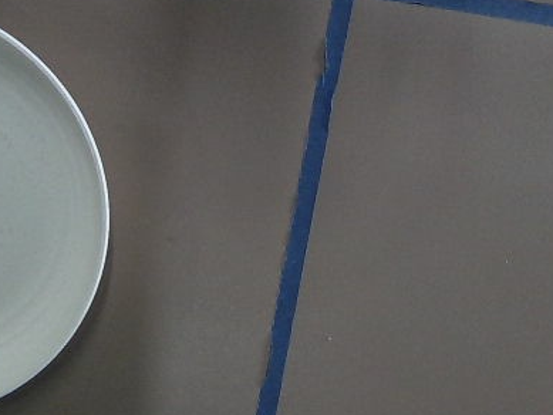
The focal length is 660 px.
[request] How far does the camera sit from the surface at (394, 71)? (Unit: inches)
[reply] 12.7 inches
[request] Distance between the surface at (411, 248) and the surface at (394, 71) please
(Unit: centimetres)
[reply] 8.8 centimetres
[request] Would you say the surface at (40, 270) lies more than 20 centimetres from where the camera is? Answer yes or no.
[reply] yes
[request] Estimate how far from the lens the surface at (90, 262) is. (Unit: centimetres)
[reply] 31.9 centimetres
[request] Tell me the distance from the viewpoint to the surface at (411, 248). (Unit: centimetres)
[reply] 33.9 centimetres
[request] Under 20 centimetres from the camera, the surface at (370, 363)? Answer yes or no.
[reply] no
